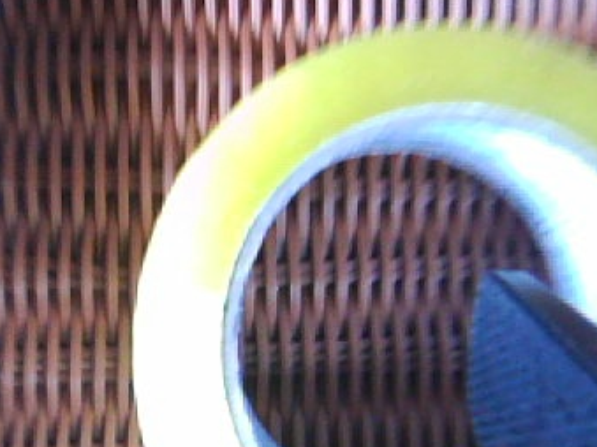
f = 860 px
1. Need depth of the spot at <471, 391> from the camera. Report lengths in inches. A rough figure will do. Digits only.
4
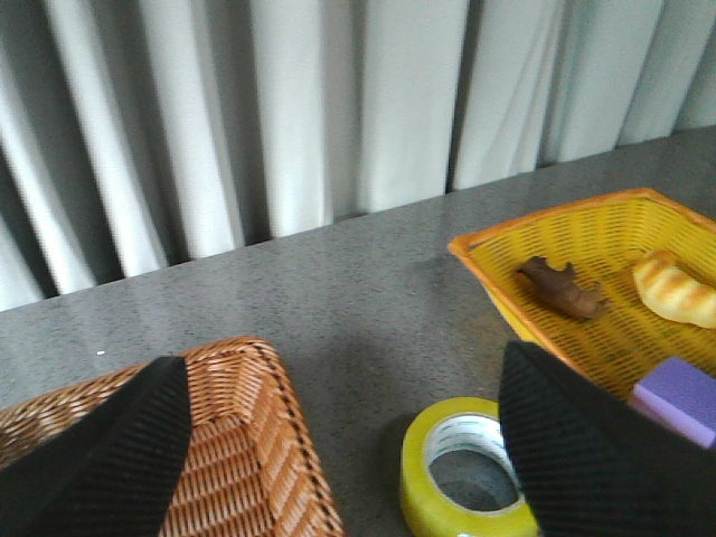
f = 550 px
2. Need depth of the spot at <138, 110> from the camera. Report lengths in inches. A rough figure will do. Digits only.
23
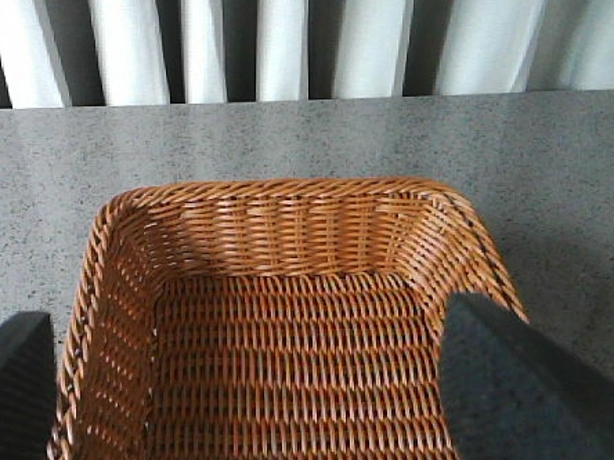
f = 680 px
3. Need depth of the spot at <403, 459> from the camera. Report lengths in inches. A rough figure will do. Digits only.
15
